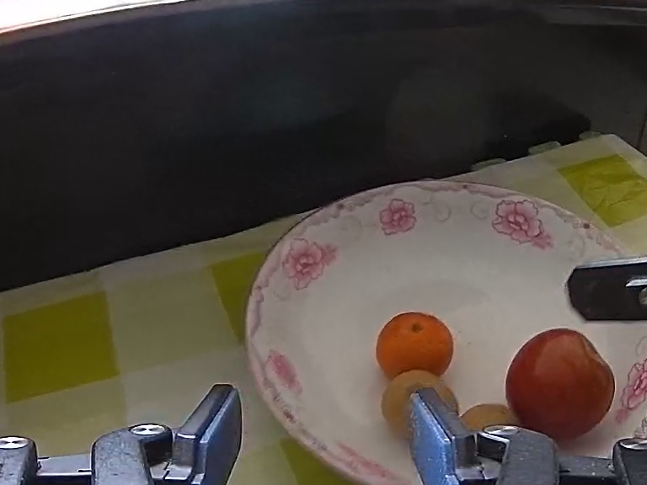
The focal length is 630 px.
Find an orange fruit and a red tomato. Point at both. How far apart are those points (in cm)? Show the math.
Orange fruit: pixel (412, 343), depth ≈ 24.5 cm
Red tomato: pixel (562, 385), depth ≈ 21.3 cm
Offset across the image ≈ 5.3 cm
Depth offset = 24.5 - 21.3 = 3.2 cm
Total distance = √(offset across the image² + depth offset²) = √(5.3² + 3.2²) = 6.2 cm
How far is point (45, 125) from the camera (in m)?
0.259
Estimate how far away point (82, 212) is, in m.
0.296
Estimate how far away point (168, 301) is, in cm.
30.3
